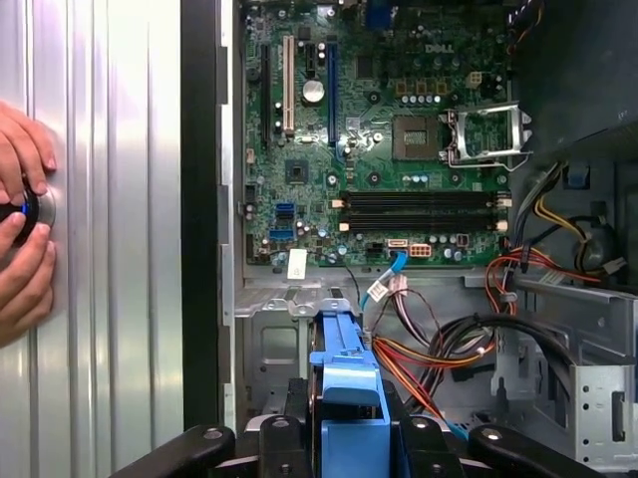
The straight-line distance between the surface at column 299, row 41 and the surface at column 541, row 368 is 0.355m.
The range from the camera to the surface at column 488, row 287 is 0.354m.
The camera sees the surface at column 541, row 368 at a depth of 0.319m.
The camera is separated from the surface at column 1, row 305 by 0.341m.
